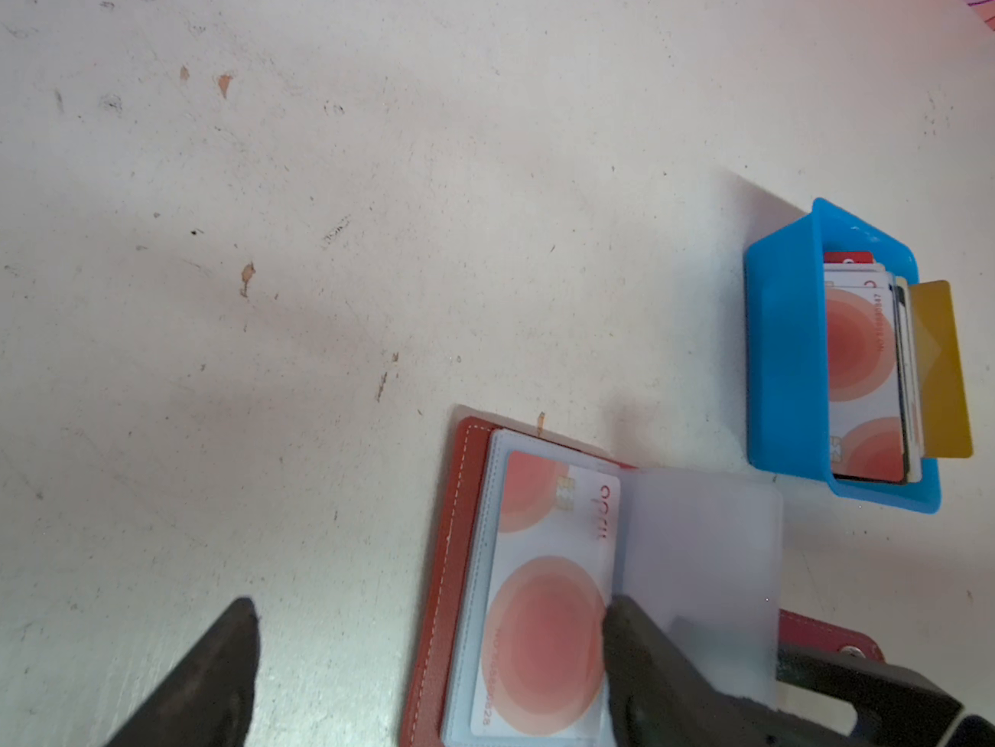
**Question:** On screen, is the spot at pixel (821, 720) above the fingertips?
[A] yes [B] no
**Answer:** [B]

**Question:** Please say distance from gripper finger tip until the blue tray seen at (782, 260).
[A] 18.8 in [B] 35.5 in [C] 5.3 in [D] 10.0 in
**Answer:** [D]

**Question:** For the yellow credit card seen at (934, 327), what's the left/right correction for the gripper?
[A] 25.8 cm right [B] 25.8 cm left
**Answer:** [A]

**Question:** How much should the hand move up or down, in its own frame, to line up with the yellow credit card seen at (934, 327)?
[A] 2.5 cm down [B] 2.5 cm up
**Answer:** [A]

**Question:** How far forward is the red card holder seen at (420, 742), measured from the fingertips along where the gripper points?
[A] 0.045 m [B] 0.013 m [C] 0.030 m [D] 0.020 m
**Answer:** [C]

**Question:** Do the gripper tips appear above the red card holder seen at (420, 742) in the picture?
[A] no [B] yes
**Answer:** [B]

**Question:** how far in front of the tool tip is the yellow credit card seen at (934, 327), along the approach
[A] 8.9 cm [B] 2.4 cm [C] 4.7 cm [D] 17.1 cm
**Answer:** [D]

